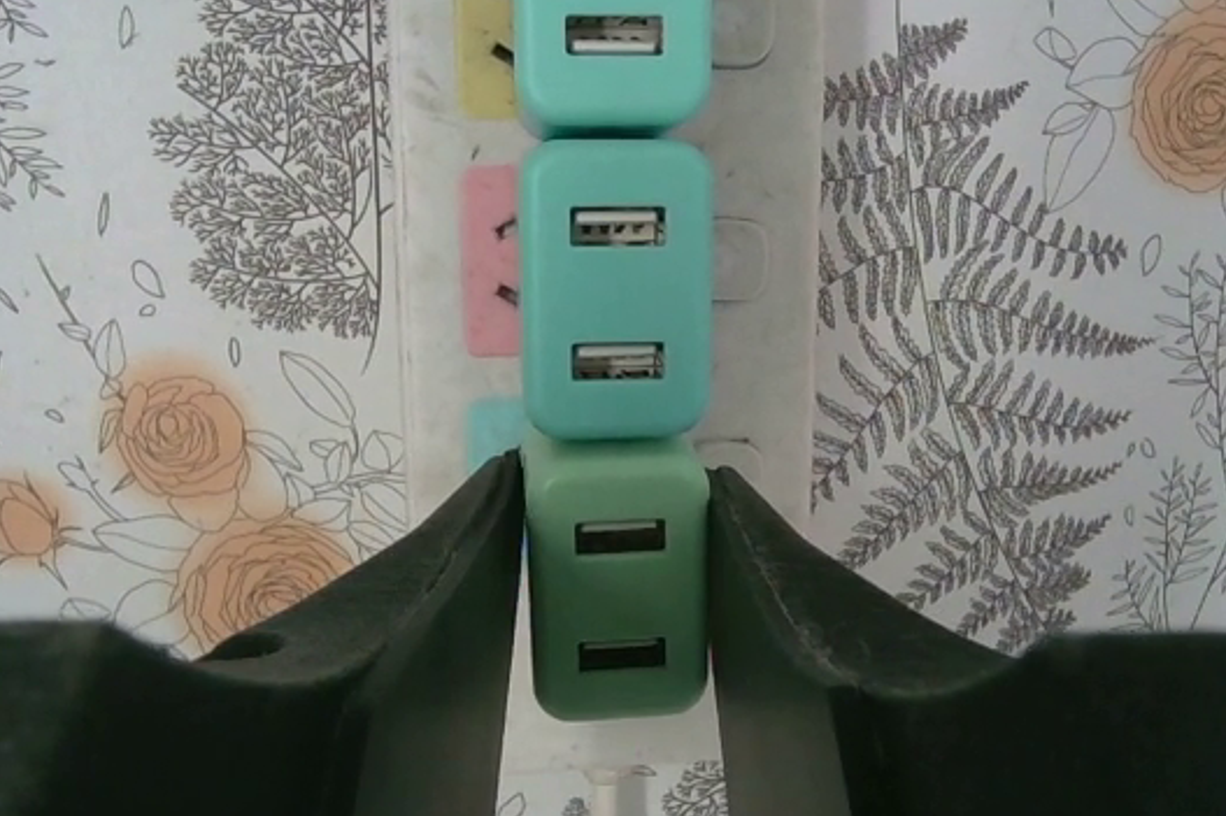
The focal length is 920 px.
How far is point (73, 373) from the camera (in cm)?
18.8
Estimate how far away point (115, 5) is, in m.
0.177
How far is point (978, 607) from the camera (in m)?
0.221
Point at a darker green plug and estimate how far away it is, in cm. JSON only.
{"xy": [613, 580], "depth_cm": 12.6}
